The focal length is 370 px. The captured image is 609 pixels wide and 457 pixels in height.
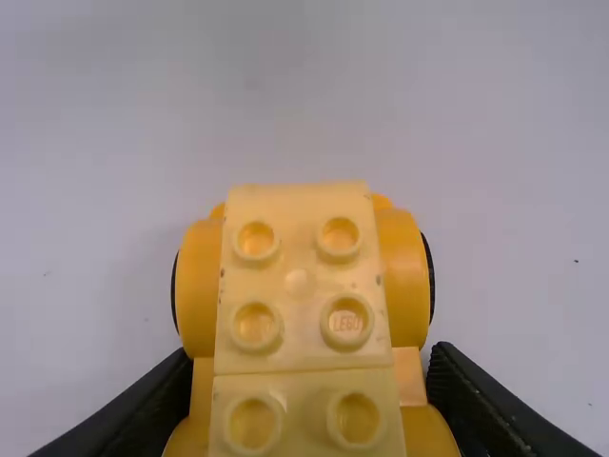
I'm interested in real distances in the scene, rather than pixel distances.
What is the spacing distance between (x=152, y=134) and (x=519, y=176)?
13.4 cm

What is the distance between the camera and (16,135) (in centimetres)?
13.9

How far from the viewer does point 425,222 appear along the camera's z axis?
121mm

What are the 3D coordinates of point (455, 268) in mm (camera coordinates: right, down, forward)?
(44, 11, 114)

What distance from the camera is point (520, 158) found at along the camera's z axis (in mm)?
133

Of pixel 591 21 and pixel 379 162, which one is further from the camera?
pixel 591 21

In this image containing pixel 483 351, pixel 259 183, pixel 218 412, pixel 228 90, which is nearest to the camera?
pixel 218 412

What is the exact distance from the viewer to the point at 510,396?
66 mm

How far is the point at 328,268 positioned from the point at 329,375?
19 millimetres

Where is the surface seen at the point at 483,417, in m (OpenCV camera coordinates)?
(0.030, 0.033, 0.065)

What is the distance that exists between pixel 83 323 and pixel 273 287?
0.072 metres

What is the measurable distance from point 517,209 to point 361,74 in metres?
0.081

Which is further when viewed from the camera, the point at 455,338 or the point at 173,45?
the point at 173,45

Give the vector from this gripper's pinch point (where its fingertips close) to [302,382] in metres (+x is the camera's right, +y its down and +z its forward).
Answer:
(-0.002, -0.010, -0.033)

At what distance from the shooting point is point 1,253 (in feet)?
0.384

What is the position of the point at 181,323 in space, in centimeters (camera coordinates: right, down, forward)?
(-2.8, 1.9, 7.8)

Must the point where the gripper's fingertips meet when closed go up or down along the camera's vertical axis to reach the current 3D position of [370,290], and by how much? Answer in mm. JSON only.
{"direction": "up", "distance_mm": 24}

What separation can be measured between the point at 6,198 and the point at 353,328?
131mm

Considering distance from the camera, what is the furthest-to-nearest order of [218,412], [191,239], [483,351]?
[483,351], [191,239], [218,412]

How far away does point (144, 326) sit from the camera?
0.350ft

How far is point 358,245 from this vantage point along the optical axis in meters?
0.071

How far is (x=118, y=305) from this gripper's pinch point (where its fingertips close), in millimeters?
61

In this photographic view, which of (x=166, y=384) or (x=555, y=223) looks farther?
(x=555, y=223)

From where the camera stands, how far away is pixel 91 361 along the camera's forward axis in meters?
0.102

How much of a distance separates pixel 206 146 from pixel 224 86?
31mm

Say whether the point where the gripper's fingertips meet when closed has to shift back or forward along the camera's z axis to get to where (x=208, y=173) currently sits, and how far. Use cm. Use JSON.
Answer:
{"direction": "forward", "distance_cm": 3.6}

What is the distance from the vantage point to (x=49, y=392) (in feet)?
0.324
